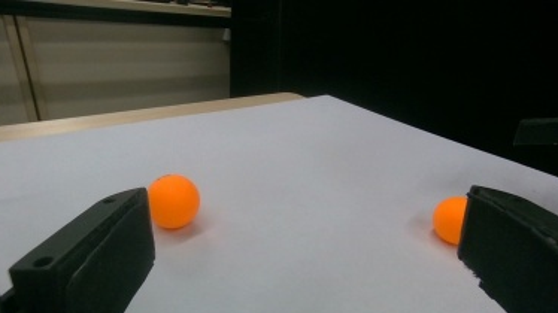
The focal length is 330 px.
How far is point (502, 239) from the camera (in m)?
0.070
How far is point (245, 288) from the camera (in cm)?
20.8
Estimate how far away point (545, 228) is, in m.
0.061
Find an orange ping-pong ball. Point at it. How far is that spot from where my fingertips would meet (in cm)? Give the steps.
Where the fingertips would meet: pixel (300, 200), depth ≈ 11.4 cm
Orange ping-pong ball: pixel (173, 191), depth ≈ 23.1 cm
Forward = object depth − fingertip depth = 23.1 − 11.4 = 11.7 cm
Right of the fingertips ≈ -8.1 cm
Down from the fingertips ≈ 0.1 cm
Distance = √(forward² + right² + down²) = √(11.7² + (-8.1)² + 0.1²) = 14.2 cm
